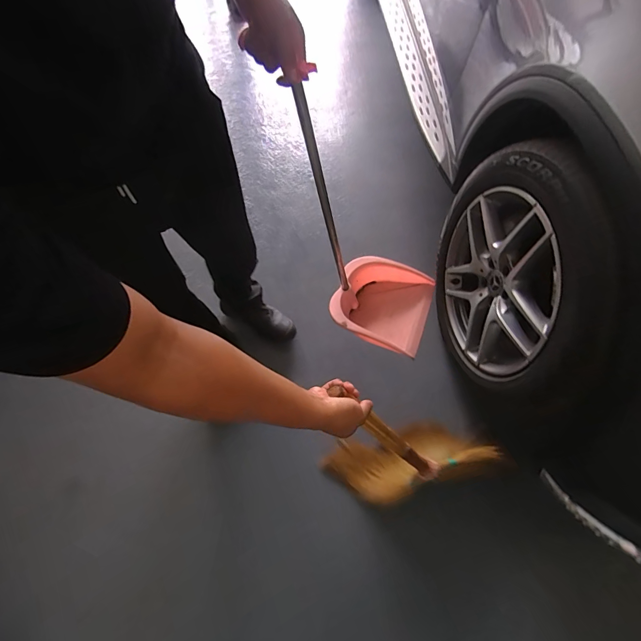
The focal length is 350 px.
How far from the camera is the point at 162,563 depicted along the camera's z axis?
93.1 cm

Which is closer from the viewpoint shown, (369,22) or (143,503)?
(143,503)

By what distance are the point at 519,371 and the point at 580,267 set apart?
0.291 m

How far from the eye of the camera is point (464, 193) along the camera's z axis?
1051mm

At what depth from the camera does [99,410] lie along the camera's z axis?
1.072m

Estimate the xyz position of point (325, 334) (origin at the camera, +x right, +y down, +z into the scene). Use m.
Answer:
(0.018, 0.049, 1.241)

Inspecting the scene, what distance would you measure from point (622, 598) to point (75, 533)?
54.84 inches

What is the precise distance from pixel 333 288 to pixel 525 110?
2.475 feet

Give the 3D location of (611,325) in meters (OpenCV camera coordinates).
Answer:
(0.519, 0.008, 0.619)

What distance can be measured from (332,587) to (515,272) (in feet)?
3.434

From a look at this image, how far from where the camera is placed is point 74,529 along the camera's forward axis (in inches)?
35.21

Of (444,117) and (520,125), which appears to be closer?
(520,125)

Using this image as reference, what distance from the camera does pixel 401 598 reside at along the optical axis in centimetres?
102.6

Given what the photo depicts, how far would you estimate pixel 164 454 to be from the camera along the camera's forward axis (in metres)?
1.069

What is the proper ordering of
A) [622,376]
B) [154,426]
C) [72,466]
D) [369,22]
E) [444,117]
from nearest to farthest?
1. [622,376]
2. [72,466]
3. [154,426]
4. [444,117]
5. [369,22]

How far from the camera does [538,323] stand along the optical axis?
0.789 metres

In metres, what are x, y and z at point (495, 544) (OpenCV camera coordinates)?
(0.519, 0.665, 1.029)

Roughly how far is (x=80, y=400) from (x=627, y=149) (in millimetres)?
1420

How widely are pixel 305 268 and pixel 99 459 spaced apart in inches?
35.64

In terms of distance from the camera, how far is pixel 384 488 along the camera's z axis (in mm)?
1010

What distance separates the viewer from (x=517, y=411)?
88.1cm

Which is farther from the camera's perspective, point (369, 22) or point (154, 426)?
point (369, 22)

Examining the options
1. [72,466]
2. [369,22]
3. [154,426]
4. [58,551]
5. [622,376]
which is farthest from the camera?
[369,22]
